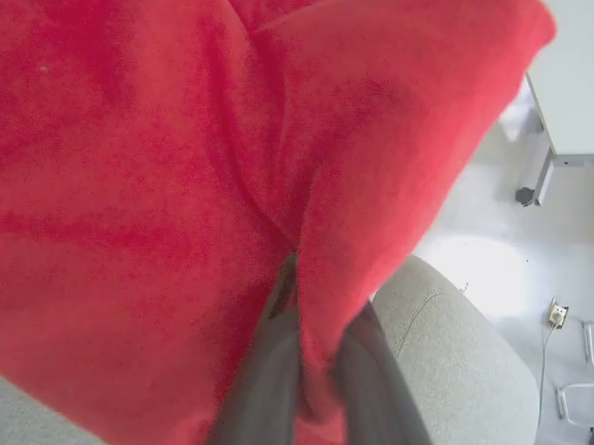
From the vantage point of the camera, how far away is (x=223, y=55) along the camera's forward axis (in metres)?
0.112

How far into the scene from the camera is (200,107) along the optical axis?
11.4 centimetres

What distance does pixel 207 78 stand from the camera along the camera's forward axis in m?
0.113

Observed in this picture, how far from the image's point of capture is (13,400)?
0.507 ft

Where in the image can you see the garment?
(112,176)

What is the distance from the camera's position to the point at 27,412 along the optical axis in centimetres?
15.8

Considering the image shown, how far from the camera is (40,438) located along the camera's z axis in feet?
0.536

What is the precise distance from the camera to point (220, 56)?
0.112m

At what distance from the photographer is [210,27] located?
11.2cm
